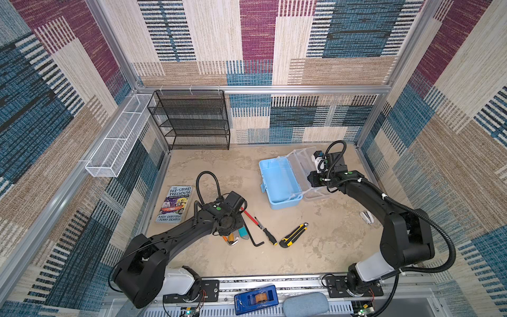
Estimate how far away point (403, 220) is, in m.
0.45
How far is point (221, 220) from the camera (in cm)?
60.8
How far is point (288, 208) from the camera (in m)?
0.95
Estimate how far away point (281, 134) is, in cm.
122.1
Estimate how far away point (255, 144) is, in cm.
127.6
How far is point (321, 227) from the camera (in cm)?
90.7
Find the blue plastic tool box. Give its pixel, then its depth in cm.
(280, 183), 104.8 cm
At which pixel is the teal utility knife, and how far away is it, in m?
(243, 233), 0.886 m
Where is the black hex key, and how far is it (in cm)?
(255, 244), 85.6 cm
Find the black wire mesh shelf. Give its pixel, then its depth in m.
(202, 124), 1.162 m
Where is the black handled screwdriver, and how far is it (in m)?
(272, 239), 0.852 m
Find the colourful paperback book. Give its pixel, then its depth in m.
(173, 209), 0.941 m
